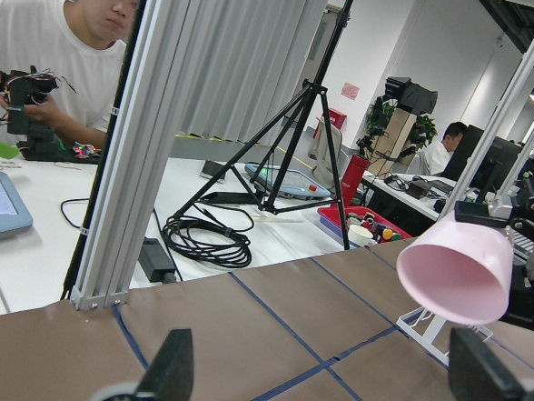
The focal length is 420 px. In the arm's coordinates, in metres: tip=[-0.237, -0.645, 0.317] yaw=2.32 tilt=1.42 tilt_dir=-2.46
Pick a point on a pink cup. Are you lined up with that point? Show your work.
Pink cup: pixel (455, 269)
Spot straight below the gripper: below the image
Gap right in the image: about 0.150 m
Gap up in the image: about 0.203 m
Image right, in the arm's axes = (cos(yaw), sin(yaw)) = (cos(2.32), sin(2.32)) = (-0.681, 0.732)
Image up, in the arm's axes = (-sin(yaw), cos(yaw)) = (-0.732, -0.681)
Move = gap right * image right + gap up * image up = 0.150 * (-0.681, 0.732) + 0.203 * (-0.732, -0.681) = (-0.251, -0.028) m
Goal = tip + move = (-0.237, -0.645) + (-0.251, -0.028) = (-0.488, -0.673) m
Distance to move = sqrt((-0.251)^2 + (-0.028)^2) = 0.253 m
Lined up (within 0.02 m)? 0.253 >= 0.02, so no
